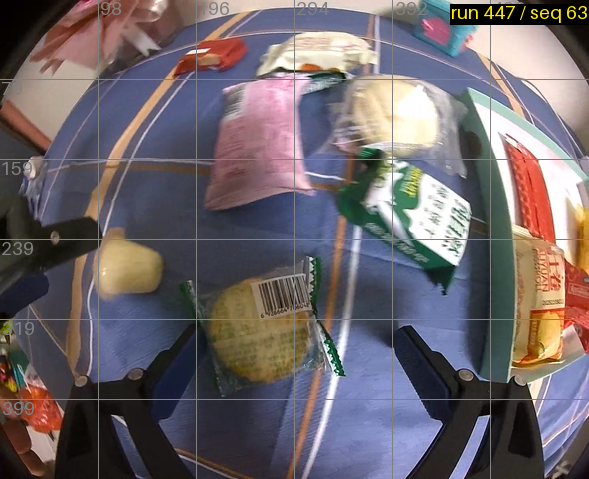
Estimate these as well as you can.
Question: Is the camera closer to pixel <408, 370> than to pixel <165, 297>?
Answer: Yes

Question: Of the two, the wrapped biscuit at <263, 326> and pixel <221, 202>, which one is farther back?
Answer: Pixel <221, 202>

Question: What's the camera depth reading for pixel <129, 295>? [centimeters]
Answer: Approx. 12.7 cm

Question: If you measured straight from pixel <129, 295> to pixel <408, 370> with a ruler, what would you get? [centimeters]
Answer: Approx. 17.8 cm

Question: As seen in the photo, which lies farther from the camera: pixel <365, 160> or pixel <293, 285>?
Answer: Pixel <365, 160>

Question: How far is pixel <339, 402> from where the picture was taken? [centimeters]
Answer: Approx. 10.6 cm

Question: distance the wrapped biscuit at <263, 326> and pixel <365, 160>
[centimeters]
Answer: Approx. 11.1 cm

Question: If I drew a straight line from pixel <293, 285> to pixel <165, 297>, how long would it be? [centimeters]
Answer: Approx. 8.6 cm

